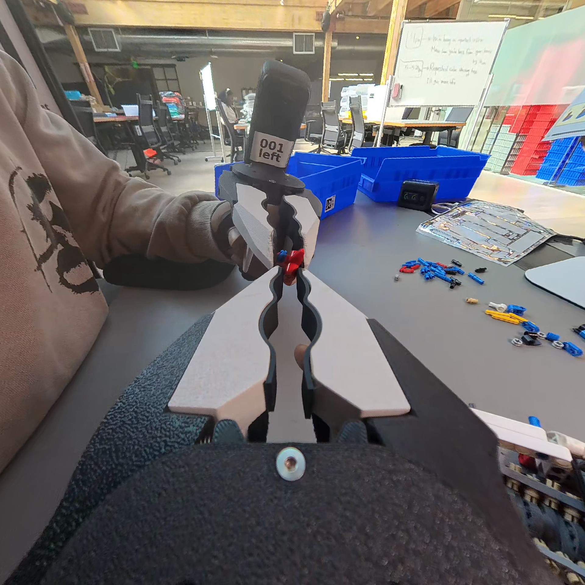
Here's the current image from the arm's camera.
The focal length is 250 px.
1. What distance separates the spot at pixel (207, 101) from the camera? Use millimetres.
roughly 4335 millimetres
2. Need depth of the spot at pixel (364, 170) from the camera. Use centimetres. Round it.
roughly 77 centimetres
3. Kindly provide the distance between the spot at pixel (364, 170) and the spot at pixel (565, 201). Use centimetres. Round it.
roughly 367 centimetres
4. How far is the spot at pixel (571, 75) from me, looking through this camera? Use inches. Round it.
roughly 122 inches
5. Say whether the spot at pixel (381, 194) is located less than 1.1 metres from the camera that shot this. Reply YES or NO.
YES
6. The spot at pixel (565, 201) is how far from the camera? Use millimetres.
roughly 2852 millimetres
